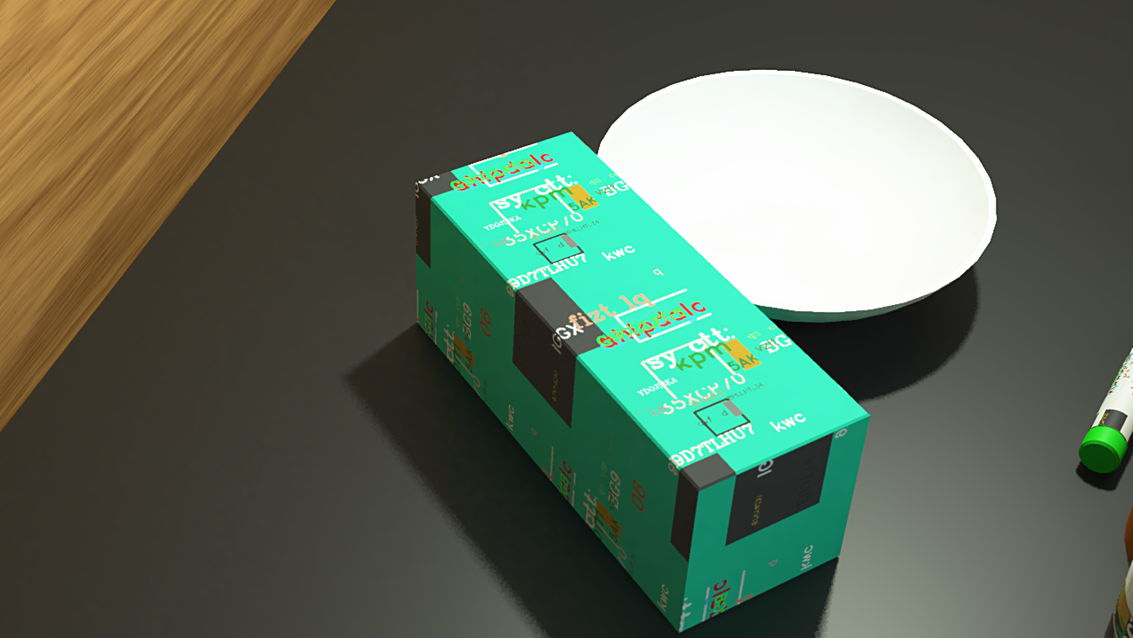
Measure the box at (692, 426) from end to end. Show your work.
Physical span ≈ 20.2 cm
Edges: (471, 165), (812, 568)
Span in the image = √((812 − 471)² + (568 − 165)²) = 528 px
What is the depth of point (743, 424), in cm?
61.1
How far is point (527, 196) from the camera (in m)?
0.700
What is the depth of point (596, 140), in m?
0.854
